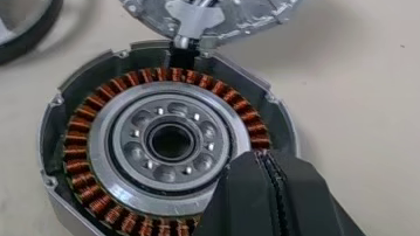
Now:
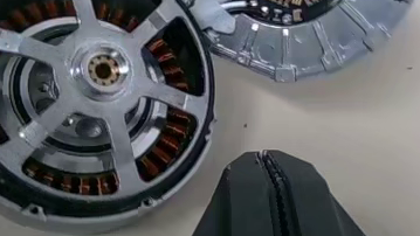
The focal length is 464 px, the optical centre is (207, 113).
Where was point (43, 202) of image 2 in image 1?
moved
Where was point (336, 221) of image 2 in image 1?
on the gripper
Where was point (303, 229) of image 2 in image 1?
on the gripper
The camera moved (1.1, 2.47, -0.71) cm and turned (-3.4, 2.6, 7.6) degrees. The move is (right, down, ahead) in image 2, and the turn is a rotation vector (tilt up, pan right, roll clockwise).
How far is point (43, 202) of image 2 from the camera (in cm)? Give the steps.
In image 1: it moved, so can't triangulate
Depth ≈ 13.7 cm
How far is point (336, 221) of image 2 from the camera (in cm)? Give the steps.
In image 1: it moves with the camera, so can't triangulate
Depth ≈ 6.9 cm
